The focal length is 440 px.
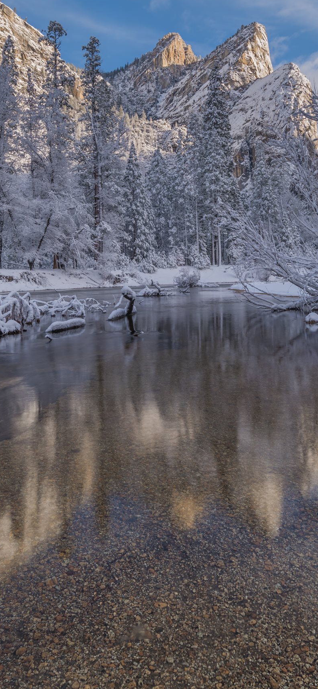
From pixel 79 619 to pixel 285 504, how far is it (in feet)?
4.77

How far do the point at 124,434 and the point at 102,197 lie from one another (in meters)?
33.9

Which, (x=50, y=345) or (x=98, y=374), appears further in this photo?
(x=50, y=345)

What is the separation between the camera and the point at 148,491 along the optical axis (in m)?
3.19

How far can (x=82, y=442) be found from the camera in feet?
13.5

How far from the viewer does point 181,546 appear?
101 inches

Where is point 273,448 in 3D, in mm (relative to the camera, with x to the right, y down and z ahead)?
(971, 840, 3839)

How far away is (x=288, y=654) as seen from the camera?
5.91ft

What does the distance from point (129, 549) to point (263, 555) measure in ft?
2.31

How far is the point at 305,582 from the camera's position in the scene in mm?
2209

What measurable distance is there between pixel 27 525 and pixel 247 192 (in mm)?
59432

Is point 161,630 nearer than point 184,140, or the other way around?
point 161,630

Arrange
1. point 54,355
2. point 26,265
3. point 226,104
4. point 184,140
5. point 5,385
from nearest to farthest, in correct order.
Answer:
point 5,385 → point 54,355 → point 26,265 → point 226,104 → point 184,140

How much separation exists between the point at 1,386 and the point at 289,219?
10.8m

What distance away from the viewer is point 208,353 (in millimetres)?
8350

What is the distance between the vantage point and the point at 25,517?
113 inches

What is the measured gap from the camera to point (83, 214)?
30.5 metres

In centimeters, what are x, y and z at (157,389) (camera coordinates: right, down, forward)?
(-1, 53, 585)

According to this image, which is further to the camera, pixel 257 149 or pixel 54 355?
pixel 257 149

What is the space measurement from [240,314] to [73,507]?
12.6 m

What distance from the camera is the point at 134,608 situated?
6.86 ft

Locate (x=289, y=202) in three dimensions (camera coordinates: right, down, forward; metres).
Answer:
(3.73, -4.09, 11.91)

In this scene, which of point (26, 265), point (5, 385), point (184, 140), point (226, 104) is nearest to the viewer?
point (5, 385)
